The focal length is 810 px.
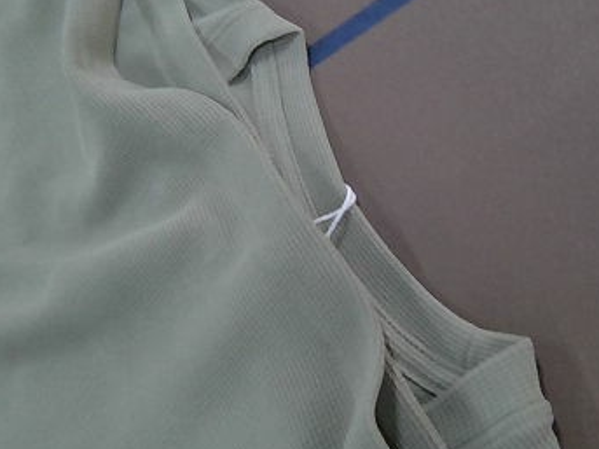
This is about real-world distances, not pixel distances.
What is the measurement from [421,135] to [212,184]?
0.282 ft

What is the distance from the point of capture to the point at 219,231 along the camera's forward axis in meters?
0.31

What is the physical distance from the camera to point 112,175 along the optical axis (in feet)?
1.16

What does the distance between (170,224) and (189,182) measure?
0.02 metres

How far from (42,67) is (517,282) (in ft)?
0.87

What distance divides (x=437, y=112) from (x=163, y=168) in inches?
4.62

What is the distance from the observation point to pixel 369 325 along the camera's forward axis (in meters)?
0.27

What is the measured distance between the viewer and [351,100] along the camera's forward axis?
307mm

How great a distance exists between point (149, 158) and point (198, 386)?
0.10 meters

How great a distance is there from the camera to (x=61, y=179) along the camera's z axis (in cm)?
37.5

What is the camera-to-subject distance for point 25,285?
36.1 centimetres

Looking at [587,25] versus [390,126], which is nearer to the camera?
[587,25]

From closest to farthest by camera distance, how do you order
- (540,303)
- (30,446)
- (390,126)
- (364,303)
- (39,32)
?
(540,303) < (364,303) < (390,126) < (30,446) < (39,32)

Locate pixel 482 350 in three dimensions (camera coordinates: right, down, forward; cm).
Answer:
(5.8, 4.0, 25.3)

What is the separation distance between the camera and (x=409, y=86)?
295 mm

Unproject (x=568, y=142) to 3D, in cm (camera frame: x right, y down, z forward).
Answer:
(8.7, -2.7, 25.8)

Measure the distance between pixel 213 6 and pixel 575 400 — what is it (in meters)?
0.23

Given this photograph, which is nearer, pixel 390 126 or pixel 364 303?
pixel 364 303

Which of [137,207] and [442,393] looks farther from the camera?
[137,207]

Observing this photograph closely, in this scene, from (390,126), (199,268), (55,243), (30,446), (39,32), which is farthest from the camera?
(39,32)

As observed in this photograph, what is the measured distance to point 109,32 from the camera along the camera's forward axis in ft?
1.28

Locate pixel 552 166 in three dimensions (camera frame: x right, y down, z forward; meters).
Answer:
(0.082, -0.019, 0.259)

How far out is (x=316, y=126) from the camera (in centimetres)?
31.1
